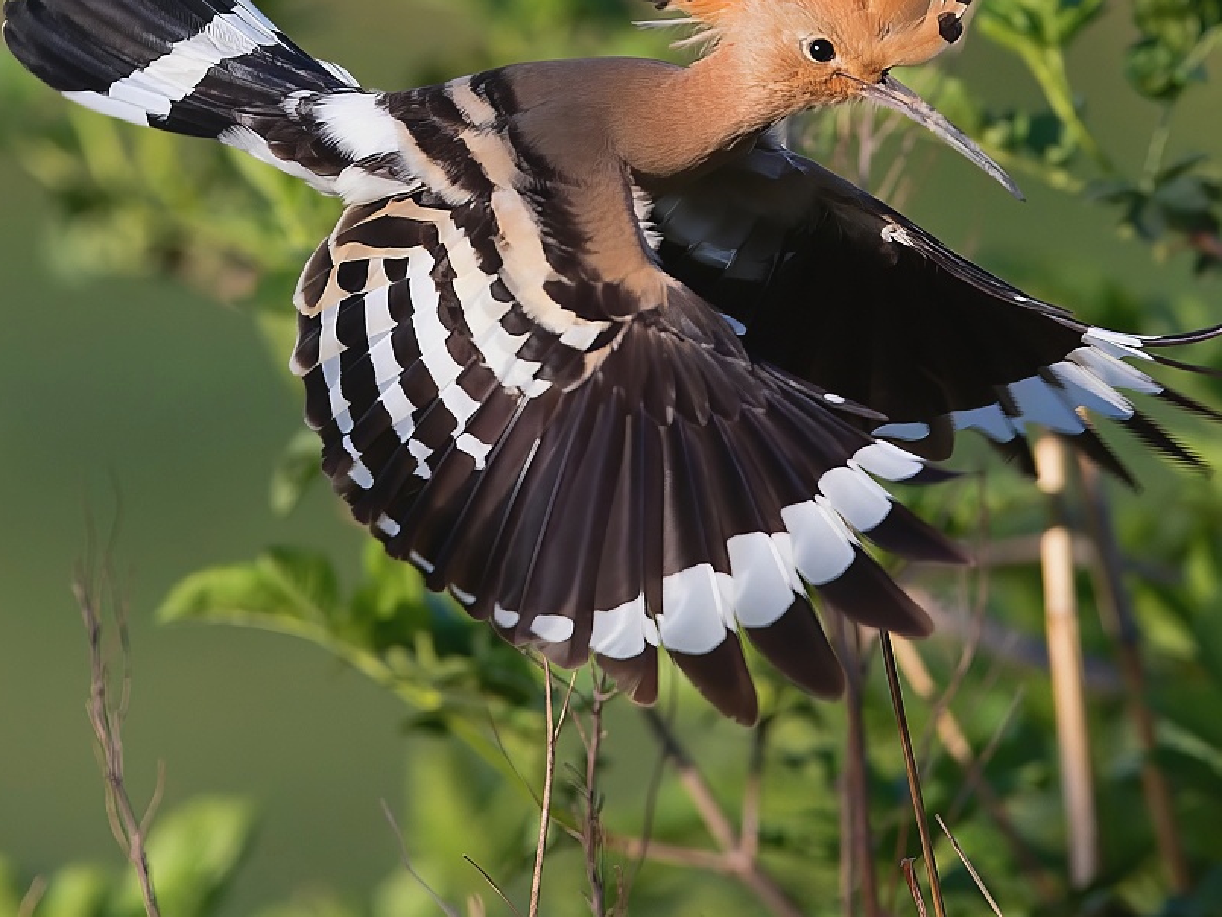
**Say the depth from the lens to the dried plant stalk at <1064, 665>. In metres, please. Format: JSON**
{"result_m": 1.011}

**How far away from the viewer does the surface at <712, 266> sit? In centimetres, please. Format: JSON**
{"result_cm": 104.1}

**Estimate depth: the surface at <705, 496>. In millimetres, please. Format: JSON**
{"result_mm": 875}

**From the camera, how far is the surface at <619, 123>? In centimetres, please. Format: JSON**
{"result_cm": 98.7}

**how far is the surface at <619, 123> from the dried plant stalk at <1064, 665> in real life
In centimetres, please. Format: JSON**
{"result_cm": 20.8}

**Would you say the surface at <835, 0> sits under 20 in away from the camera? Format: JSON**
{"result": false}

